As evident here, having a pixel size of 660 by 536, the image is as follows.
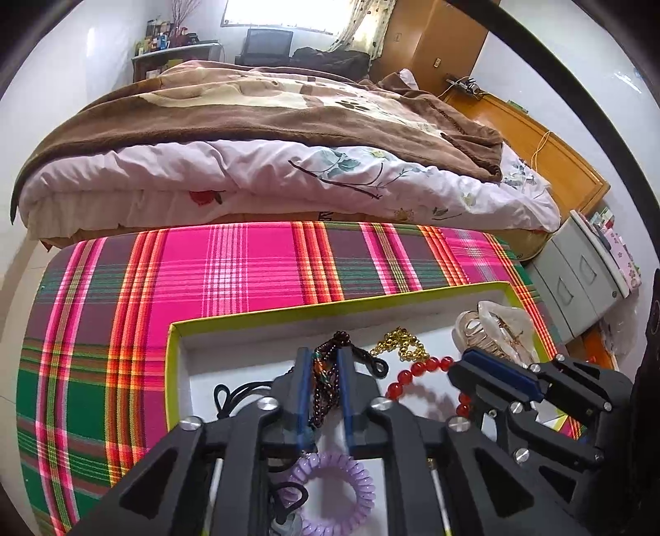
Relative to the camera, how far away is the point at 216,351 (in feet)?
0.449

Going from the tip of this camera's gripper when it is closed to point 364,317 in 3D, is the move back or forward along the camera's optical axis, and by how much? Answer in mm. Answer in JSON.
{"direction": "forward", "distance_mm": 29}

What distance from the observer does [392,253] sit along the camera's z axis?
0.756 feet

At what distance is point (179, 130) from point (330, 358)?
0.512 m

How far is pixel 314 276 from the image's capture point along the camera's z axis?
0.194 m

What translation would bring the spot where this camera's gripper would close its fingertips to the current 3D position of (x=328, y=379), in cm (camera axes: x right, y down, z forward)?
(0.1, 1.5, 0.3)

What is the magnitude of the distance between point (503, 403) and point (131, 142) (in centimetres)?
62.0

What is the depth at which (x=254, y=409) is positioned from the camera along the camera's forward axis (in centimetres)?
7.5

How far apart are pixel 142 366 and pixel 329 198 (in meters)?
0.415

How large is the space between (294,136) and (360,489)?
0.548 metres

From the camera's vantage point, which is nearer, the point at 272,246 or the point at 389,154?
the point at 272,246

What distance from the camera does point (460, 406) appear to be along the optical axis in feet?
0.475

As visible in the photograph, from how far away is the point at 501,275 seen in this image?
10.44 inches

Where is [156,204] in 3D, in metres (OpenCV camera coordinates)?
(-0.326, -0.160, 0.386)

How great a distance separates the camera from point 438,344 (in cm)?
17.9

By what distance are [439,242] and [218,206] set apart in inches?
15.29

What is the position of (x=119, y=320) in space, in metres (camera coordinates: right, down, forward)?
(-0.144, 0.022, 0.131)

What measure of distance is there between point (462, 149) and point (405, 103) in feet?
2.177

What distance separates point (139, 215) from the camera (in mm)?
383

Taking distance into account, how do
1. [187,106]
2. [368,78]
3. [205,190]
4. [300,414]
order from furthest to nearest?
1. [368,78]
2. [187,106]
3. [205,190]
4. [300,414]

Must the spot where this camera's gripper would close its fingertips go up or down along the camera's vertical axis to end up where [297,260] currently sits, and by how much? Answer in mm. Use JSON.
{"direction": "up", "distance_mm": 57}

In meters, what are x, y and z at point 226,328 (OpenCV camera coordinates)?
(-0.054, 0.021, 0.127)

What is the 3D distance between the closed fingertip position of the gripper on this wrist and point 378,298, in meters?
0.047

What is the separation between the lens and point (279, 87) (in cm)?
69.6

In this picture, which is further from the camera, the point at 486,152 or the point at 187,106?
the point at 486,152

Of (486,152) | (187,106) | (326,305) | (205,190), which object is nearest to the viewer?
(326,305)

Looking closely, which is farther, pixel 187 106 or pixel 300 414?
pixel 187 106
